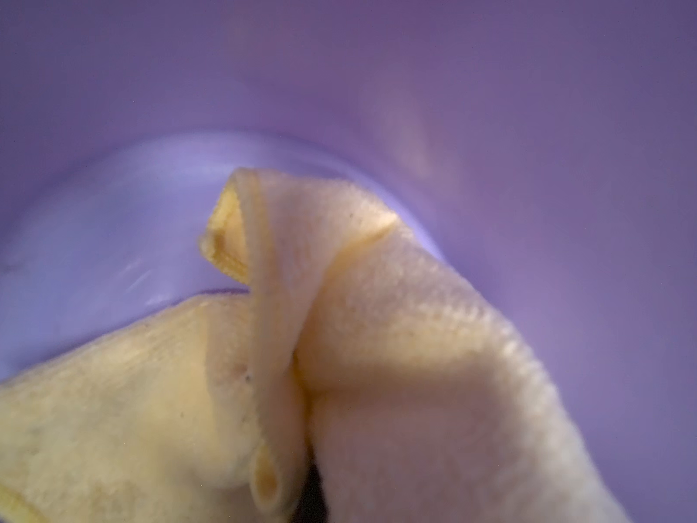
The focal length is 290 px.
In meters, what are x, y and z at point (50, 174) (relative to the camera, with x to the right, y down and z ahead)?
(-0.124, -0.034, 0.121)

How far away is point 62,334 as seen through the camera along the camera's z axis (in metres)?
0.11

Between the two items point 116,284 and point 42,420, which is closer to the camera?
point 42,420

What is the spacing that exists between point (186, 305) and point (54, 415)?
0.163ft

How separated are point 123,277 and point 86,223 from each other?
2.7cm

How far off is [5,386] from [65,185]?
73 millimetres

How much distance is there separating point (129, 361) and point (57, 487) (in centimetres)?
4.0

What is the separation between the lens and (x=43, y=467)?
9.5 centimetres

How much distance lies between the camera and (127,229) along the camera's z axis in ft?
0.41

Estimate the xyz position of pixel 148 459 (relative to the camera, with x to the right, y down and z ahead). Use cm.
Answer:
(-7.0, 6.4, 10.2)

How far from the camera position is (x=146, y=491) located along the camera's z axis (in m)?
0.10

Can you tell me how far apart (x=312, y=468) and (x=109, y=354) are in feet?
0.28

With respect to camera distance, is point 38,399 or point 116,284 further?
point 116,284

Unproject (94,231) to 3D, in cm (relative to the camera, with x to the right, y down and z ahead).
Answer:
(-10.6, -1.2, 12.2)

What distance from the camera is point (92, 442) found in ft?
0.32

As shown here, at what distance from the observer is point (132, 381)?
0.10m

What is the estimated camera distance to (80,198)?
12.3 centimetres

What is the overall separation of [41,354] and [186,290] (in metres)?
0.05

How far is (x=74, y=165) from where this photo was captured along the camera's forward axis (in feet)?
0.41

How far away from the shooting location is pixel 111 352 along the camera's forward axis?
0.11 m
